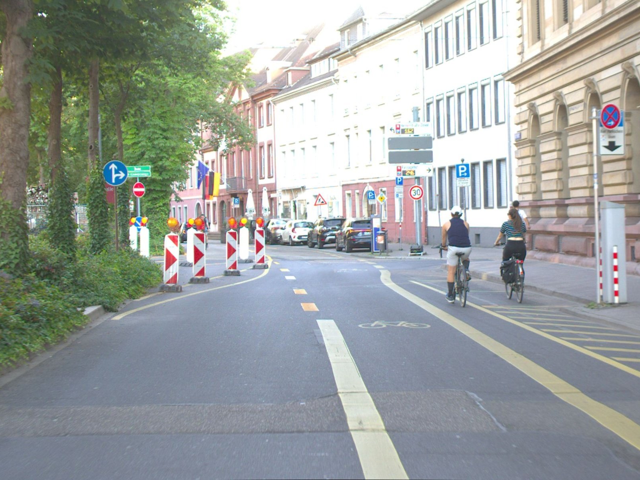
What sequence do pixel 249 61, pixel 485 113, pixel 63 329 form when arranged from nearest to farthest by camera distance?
pixel 63 329 < pixel 249 61 < pixel 485 113

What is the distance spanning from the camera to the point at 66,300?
17.7 metres

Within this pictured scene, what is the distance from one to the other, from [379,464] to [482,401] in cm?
296

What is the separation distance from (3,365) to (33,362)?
1389mm

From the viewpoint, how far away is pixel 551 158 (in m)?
40.5

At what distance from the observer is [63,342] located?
1557 centimetres

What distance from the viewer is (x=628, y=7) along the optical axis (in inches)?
1215

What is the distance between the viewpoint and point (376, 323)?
19.3 m

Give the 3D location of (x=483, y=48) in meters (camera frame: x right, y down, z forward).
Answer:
(7.21, -8.38, 60.29)

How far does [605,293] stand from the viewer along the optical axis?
81.9 ft

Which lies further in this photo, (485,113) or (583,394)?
(485,113)

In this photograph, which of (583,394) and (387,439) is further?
(583,394)

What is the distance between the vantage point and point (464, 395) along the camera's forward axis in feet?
38.0

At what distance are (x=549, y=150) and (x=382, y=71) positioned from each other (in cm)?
3835

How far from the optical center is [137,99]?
35.4 meters

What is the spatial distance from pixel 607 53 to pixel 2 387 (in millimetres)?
23382

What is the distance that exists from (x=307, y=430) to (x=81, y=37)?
13.8m

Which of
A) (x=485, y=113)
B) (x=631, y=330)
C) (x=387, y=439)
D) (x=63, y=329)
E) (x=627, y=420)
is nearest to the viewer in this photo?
(x=387, y=439)

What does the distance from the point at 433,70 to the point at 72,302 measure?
172 feet

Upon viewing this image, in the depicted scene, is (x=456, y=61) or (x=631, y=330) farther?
(x=456, y=61)

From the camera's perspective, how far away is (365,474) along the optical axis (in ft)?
26.7

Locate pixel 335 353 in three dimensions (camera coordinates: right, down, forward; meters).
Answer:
(0.16, 1.23, 14.92)

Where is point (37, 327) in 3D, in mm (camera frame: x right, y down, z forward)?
(-3080, 948, 14963)
